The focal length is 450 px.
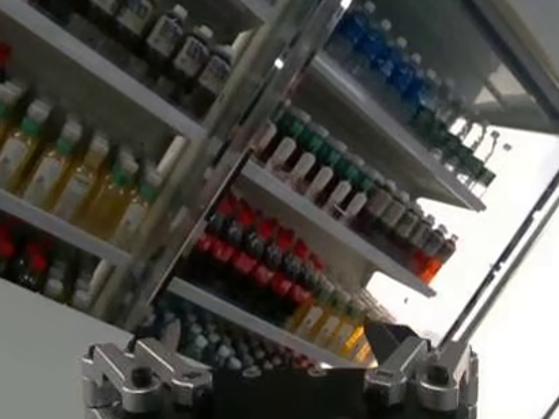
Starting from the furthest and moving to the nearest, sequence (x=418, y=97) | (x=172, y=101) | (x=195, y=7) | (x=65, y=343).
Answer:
(x=418, y=97) > (x=195, y=7) > (x=172, y=101) > (x=65, y=343)

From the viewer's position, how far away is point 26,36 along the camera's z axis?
1110mm

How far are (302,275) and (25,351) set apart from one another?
958mm

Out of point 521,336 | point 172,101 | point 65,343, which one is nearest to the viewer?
point 65,343

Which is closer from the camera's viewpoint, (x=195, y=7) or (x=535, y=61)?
(x=195, y=7)

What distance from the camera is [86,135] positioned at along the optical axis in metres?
1.047

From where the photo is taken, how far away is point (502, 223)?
2.195 metres

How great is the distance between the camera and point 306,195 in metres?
1.279

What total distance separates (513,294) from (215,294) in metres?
2.235

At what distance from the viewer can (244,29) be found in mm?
1210

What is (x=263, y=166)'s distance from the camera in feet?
3.952

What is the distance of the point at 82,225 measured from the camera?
1019 mm

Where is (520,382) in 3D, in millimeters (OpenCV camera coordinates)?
(1572, 1137, 3014)

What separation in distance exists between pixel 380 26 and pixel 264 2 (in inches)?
14.88

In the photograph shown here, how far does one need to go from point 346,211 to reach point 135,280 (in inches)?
25.51

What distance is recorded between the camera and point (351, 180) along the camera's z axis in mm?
1331

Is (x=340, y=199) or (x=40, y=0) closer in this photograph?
(x=40, y=0)

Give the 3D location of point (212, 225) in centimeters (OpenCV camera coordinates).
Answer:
(-17.3, 4.0, 114.8)

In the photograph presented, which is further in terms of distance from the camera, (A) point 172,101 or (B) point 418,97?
(B) point 418,97

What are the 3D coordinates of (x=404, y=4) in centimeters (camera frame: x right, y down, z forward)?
(40.3, -66.4, 150.0)

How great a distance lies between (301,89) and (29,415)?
122.4 centimetres

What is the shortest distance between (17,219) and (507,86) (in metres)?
1.656

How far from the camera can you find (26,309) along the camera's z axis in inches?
18.06
